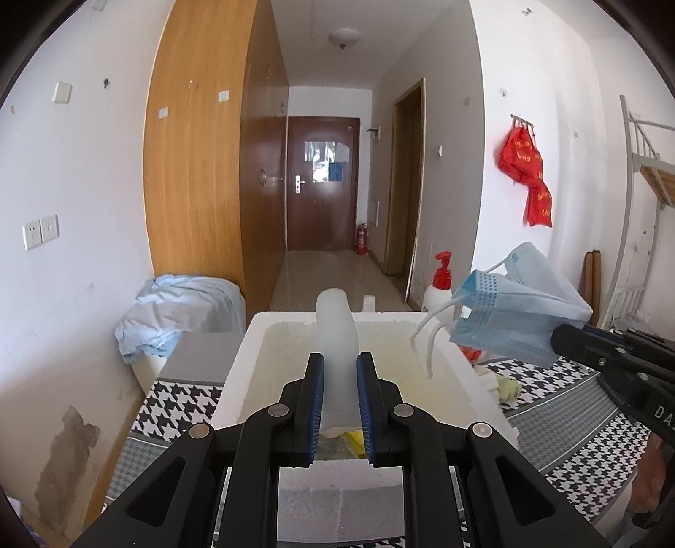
* **sensor-to-soft white foam cylinder at [336, 328] distance:** 14.4cm
* **depth reading for point [468, 397]:** 14.8cm
* **larger camera distance the open white foam box at [248, 350] or the mask at [518, 316]:** the open white foam box
* **point [368, 213] behind point [441, 269] (depth):** 327.9cm
* **the soft white foam cylinder at [336, 328] to the mask at [518, 316] straight line:** 10.2cm
* **point [136, 380] depth value:** 98.1cm
* **depth at point [330, 226]:** 377.6cm
